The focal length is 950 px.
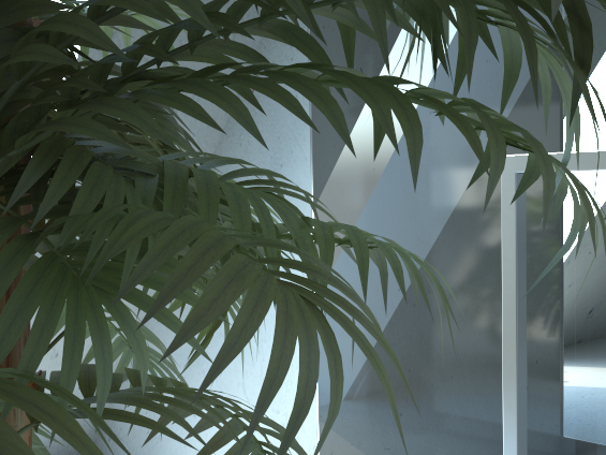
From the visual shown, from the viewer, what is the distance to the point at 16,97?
60 centimetres

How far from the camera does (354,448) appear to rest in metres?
2.02

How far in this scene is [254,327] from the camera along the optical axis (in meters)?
0.36

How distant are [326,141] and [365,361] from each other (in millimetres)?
475

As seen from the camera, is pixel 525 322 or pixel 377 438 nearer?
pixel 525 322

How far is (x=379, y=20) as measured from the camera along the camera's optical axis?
47cm

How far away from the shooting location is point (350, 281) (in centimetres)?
201

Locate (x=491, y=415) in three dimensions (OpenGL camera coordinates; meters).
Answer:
(0.35, -0.35, -1.76)

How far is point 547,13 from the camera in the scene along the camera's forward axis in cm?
52

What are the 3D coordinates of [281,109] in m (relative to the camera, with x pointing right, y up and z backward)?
(-0.05, 0.26, -2.14)

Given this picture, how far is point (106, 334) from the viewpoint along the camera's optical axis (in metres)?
0.51

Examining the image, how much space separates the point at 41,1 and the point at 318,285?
29cm

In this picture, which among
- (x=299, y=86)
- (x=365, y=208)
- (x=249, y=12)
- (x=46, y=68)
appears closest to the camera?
(x=299, y=86)

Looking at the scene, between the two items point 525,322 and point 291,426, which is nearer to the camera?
point 291,426

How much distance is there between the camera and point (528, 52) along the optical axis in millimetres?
480

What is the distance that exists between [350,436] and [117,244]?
1.68m

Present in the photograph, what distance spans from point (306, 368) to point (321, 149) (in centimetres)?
170

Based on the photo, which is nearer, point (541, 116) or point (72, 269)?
point (72, 269)

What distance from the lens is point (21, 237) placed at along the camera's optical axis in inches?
20.5

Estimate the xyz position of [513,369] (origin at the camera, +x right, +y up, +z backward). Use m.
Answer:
(0.35, -0.24, -1.56)

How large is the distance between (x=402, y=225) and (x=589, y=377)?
484 mm

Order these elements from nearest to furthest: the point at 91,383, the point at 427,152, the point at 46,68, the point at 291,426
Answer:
the point at 291,426 < the point at 46,68 < the point at 91,383 < the point at 427,152

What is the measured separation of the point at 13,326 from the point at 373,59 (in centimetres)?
153
